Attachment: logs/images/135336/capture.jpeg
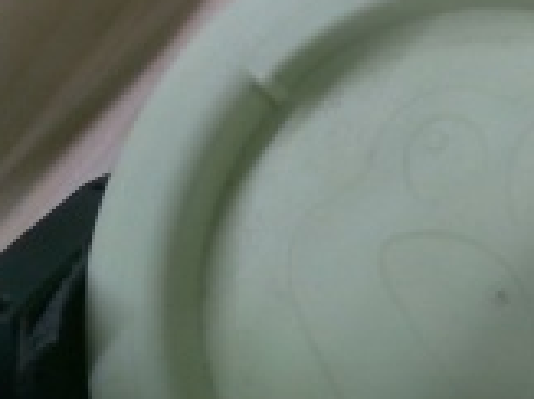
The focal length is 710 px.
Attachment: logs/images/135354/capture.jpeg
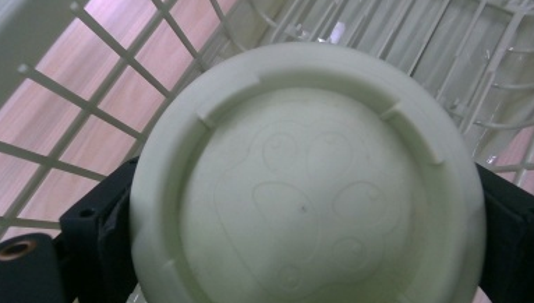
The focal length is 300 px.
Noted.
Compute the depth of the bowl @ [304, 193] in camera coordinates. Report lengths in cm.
I'd estimate 7.2 cm.

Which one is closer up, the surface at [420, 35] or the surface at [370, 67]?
The surface at [370, 67], it seems.

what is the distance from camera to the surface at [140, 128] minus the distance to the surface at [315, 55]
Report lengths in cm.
Looks like 17.2 cm.

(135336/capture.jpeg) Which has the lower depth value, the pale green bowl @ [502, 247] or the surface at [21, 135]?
The pale green bowl @ [502, 247], I think.

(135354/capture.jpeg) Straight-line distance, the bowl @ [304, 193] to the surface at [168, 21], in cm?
~13.0 cm

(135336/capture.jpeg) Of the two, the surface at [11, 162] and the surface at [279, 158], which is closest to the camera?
The nearer one is the surface at [279, 158].

